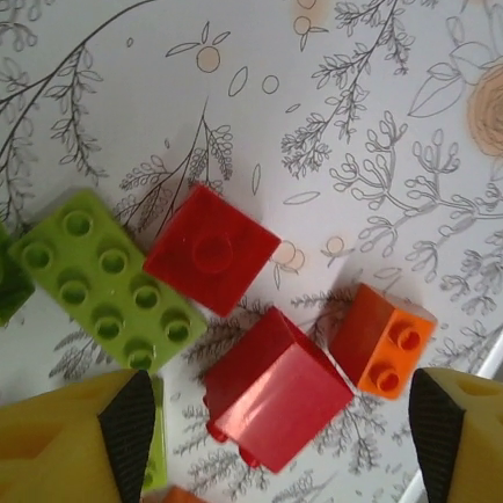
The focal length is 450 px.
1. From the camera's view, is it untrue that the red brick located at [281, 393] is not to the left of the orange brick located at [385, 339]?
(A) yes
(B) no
A
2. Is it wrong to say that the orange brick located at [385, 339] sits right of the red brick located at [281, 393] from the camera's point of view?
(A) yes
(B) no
B
